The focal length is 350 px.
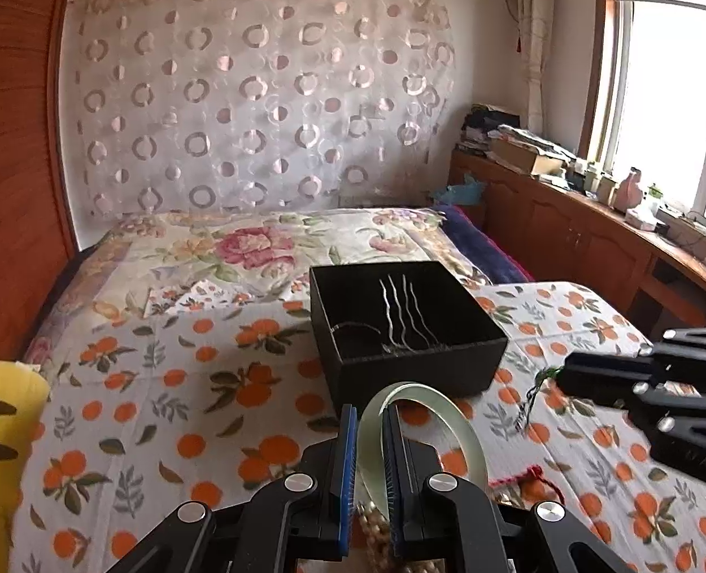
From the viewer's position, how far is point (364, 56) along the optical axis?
67.87 inches

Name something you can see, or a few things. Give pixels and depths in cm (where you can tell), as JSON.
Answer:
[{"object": "open black box", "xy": [417, 366], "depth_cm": 22.0}, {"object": "orange-print sheet", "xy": [156, 396], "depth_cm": 23.5}, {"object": "pale green bangle", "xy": [429, 400]}, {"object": "cluttered wooden sideboard", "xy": [595, 215], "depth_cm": 120.3}]

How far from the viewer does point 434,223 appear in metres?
1.398

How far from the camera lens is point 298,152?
1953 mm

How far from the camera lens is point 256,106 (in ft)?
5.698

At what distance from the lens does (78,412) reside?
0.679 ft

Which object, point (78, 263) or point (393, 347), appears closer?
point (393, 347)

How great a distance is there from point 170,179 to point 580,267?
7.212 ft

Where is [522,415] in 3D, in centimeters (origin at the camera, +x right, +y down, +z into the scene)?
(13.5, 10.1, 24.0)

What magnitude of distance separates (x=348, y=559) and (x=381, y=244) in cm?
107.6

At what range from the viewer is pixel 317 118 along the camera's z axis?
1.875 meters

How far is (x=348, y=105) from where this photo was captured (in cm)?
187.1

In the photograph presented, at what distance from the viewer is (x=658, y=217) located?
1.143 meters

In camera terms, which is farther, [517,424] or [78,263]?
[78,263]

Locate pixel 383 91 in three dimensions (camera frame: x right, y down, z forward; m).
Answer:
(0.169, -1.186, 1.862)

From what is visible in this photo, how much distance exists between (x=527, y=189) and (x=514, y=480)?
5.681 feet

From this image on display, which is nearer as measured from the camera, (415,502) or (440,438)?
(415,502)

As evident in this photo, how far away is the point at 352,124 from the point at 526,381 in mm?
1990
